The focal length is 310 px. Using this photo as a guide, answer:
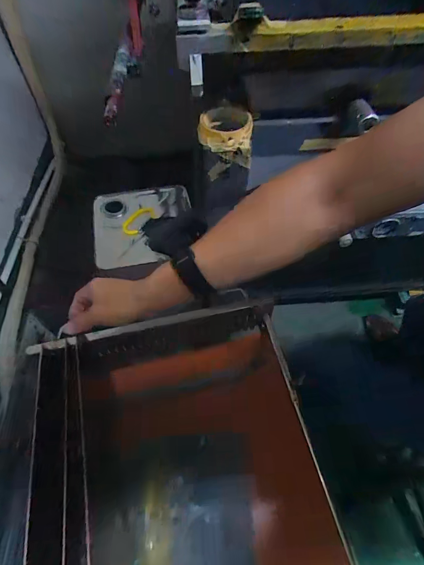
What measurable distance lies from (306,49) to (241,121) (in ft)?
0.498

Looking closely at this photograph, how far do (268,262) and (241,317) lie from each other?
0.245 meters

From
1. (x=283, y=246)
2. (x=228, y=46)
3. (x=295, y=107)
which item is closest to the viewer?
(x=283, y=246)

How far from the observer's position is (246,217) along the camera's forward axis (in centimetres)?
33.0

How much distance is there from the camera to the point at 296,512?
0.585m

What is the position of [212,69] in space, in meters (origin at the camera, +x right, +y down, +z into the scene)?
(0.000, -0.313, 0.463)

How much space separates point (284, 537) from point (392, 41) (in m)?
0.799

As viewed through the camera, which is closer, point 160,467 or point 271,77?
point 271,77

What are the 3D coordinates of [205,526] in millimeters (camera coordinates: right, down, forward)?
(-11, 444, 572)

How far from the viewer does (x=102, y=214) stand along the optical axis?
0.754 meters

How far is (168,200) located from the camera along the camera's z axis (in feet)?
2.632

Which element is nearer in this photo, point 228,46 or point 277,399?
point 228,46

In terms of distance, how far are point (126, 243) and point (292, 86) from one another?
46.2cm

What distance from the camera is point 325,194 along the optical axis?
1.021 ft

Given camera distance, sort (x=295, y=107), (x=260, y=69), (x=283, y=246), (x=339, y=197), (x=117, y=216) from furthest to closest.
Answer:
(x=117, y=216) → (x=295, y=107) → (x=260, y=69) → (x=283, y=246) → (x=339, y=197)

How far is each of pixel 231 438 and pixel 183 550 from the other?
0.201 metres

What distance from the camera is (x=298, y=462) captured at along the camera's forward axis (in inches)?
24.80

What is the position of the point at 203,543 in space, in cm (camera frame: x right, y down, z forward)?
(-1.5, 46.4, 55.8)

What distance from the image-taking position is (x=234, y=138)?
50.9 cm

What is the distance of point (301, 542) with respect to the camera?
1.833 feet

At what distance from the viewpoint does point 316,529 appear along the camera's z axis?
0.567 m

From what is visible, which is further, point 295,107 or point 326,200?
point 295,107

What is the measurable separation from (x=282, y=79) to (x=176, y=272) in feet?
1.161
